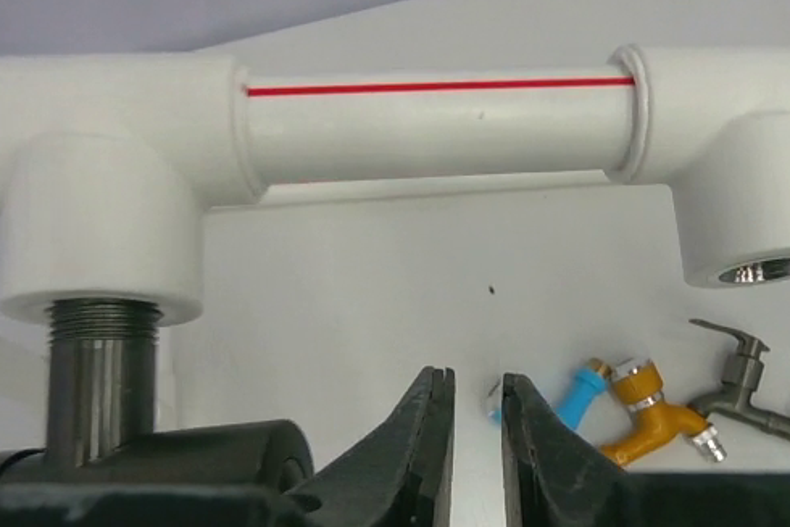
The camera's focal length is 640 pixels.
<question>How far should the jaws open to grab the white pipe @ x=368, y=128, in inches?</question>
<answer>0.9 in</answer>
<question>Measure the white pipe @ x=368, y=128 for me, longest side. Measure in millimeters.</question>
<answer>83 mm</answer>
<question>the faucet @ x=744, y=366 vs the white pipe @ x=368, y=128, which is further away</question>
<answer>the faucet</answer>
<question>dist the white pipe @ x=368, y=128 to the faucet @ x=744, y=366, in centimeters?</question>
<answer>45.7 cm</answer>
